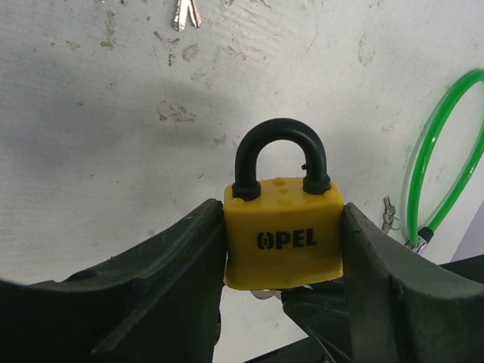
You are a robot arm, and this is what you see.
(1) Printing this photo line by line beginning at the top, would the black shackle start printing later than the padlock?
Solution: no
(2) In a Cartesian frame with y pointing up over the image, would subtracting the y of the padlock from the y of the black shackle give a positive or negative number?
Solution: positive
